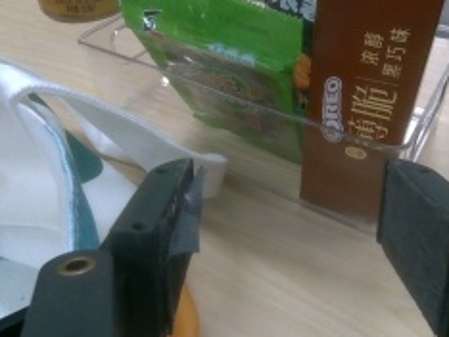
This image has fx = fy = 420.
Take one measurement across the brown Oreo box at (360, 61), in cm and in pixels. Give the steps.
Actual size ≈ 5.2 cm
Edges: (313, 48), (420, 78)
Size in the image = √((420 - 313)² + (78 - 48)²) = 111 px
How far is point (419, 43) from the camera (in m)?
0.18
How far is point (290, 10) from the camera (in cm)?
26.4
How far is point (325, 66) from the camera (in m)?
0.21
